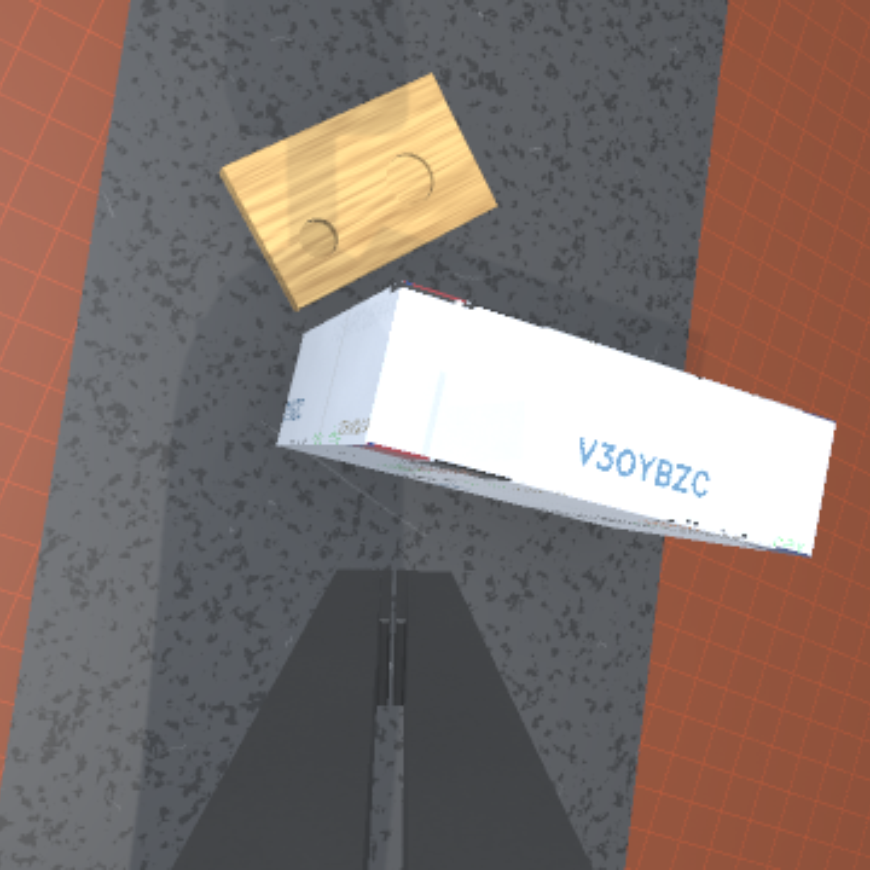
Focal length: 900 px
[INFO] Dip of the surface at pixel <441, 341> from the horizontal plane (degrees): 0°
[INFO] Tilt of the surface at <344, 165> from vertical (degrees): 90°
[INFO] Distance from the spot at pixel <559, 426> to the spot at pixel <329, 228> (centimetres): 14.3 centimetres
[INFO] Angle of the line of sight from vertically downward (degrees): 21°
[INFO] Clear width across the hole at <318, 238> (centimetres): 1.5 centimetres
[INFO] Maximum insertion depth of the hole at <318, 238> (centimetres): 0.5 centimetres
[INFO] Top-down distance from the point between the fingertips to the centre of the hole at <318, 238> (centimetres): 11.0 centimetres
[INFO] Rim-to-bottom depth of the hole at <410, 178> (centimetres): 0.3 centimetres
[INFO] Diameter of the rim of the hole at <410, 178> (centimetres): 2.0 centimetres
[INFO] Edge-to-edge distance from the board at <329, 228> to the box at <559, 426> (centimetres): 0.9 centimetres
